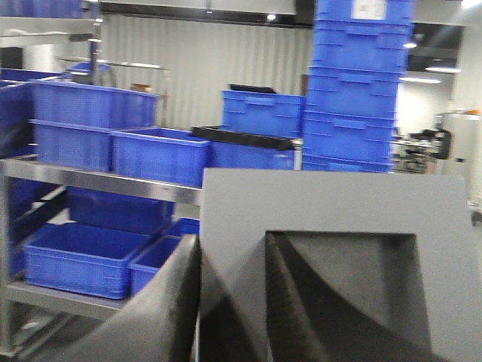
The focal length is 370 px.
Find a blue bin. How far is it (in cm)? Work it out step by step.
Pixel: (77, 258)
Edge pixels: (23, 248), (127, 266)
Span in the image = sqrt((127 - 23)**2 + (266 - 248)**2) = 106 px
Physical span ~ 42.8 cm
Depth = focal length * physical span / span in the image = 370 * 42.8 / 106 = 149.4 cm
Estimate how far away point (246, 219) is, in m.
0.119
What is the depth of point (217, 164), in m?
1.483
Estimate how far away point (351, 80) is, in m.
1.214
